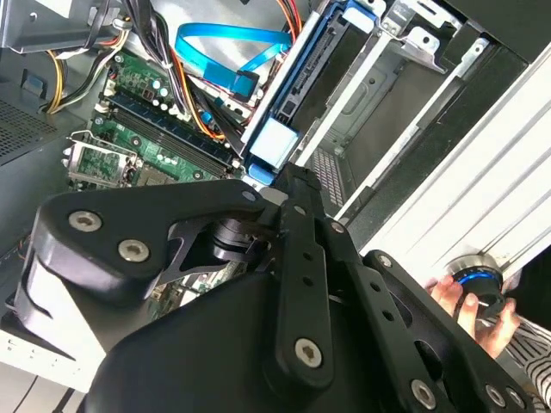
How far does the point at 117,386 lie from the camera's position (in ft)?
0.166

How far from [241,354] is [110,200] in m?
0.046

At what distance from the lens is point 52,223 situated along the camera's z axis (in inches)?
2.60

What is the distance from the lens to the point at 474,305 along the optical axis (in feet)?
1.307

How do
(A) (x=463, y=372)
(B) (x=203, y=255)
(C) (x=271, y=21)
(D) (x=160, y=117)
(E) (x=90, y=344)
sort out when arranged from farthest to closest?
1. (D) (x=160, y=117)
2. (C) (x=271, y=21)
3. (B) (x=203, y=255)
4. (A) (x=463, y=372)
5. (E) (x=90, y=344)

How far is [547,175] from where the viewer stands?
372 millimetres

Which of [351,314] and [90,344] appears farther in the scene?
[351,314]

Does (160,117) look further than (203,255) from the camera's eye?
Yes

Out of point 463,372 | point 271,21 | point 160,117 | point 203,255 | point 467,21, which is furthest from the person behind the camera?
point 160,117

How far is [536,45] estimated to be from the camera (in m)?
0.162

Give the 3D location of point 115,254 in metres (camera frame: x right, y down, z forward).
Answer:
(-0.031, 0.010, 0.068)

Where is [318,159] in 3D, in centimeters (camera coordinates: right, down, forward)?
(4.2, -4.3, 32.3)

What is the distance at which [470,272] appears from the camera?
416 millimetres

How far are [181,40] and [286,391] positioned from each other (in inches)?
6.47

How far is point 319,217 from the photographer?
0.129m

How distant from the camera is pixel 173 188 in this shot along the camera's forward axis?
96 millimetres

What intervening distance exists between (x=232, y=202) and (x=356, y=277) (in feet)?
0.139

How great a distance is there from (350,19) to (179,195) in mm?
137

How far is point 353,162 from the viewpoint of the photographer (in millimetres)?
321

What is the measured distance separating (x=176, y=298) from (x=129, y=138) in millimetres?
211

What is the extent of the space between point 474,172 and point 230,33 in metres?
0.308

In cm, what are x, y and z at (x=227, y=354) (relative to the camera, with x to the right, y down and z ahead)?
(-0.9, 2.8, 6.4)

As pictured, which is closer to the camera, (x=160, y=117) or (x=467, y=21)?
(x=467, y=21)
